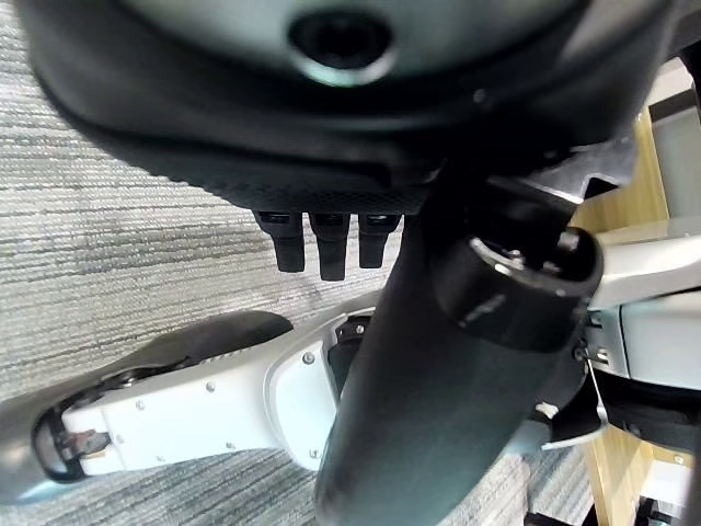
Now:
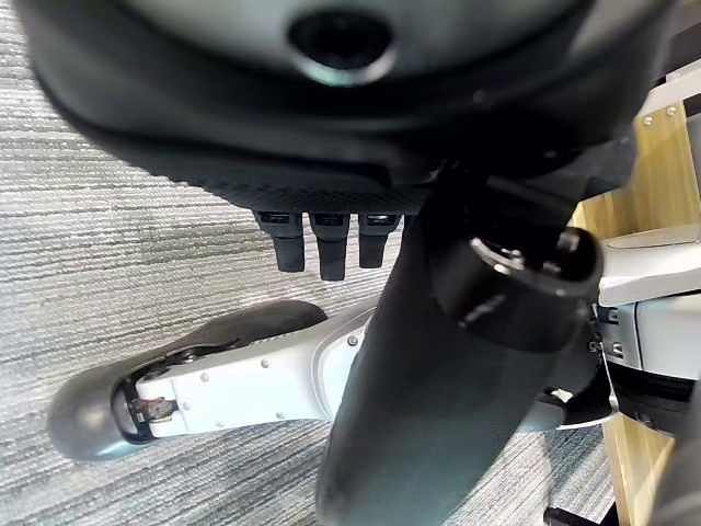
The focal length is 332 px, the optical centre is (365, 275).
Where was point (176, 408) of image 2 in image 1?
[110, 441]
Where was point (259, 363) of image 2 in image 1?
[204, 386]
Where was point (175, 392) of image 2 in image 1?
[107, 424]
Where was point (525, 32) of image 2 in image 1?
on the gripper
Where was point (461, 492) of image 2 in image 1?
on the gripper
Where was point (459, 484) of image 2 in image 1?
on the gripper
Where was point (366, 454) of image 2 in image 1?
on the gripper
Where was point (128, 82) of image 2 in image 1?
on the gripper
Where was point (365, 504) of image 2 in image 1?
moved
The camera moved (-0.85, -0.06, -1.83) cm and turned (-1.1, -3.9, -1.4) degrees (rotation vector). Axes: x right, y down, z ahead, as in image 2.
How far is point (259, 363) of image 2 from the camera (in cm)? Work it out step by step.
Match in image 1: (204, 386)
Lens distortion: small
Without the rotation = (204, 386) rotated by (1.1, 3.9, 1.4) degrees = (229, 372)
Parallax in x = 229 − 259 = -30 px
Pixels from centre = 229 − 365 = -136 px
Depth = (focal length × move right − pixels from centre × move ahead) ÷ parallax = (332 × (-0.85) − (-136) × (-1.83)) ÷ (-30) = (-282.2 − 248.88) ÷ (-30) = -531.08 ÷ (-30) = 17.7 cm
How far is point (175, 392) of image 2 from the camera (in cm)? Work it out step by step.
Match in image 1: (107, 424)
Lens distortion: small
Without the rotation = (107, 424) rotated by (1.1, 3.9, 1.4) degrees = (140, 404)
Parallax in x = 140 − 175 = -35 px
Pixels from centre = 140 − 365 = -225 px
Depth = (focal length × move right − pixels from centre × move ahead) ÷ parallax = (332 × (-0.85) − (-225) × (-1.83)) ÷ (-35) = (-282.2 − 411.75) ÷ (-35) = -693.95 ÷ (-35) = 19.8 cm
